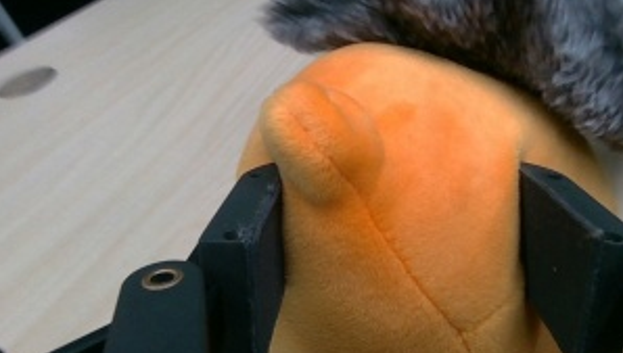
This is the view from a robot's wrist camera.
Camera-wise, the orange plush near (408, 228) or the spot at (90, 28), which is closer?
orange plush near (408, 228)

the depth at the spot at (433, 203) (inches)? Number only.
3

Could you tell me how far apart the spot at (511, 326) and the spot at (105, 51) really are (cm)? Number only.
46

